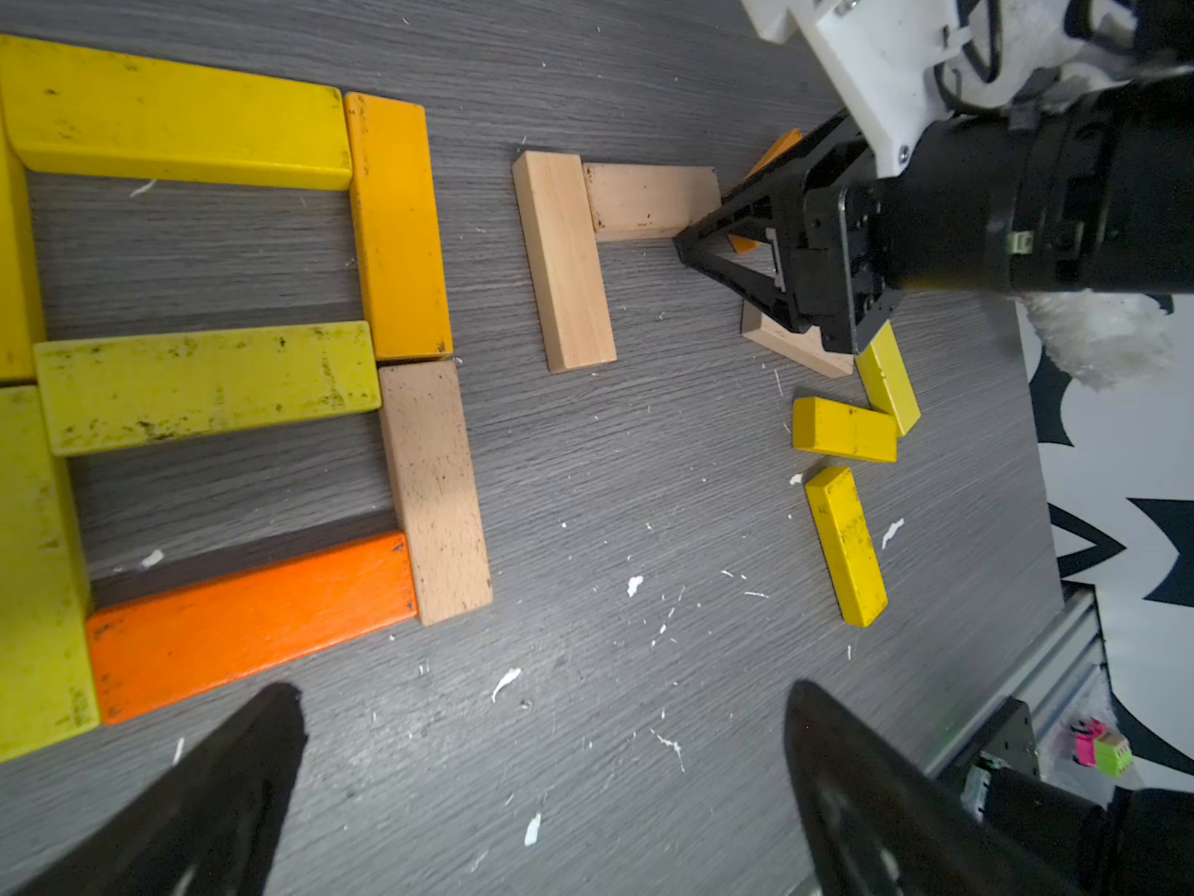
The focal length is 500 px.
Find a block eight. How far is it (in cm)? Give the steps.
Position in the image: (205, 384)
Endpoints: (121, 54), (211, 686)
Apparent span = √((211 − 121)² + (686 − 54)²) = 638 px
Physical span ≈ 17.9 cm
Depth = focal length × physical span / apparent span = 500 × 17.9 / 638 = 14.0 cm
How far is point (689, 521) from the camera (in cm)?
26.6
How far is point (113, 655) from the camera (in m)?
0.14
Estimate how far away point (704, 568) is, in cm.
26.9
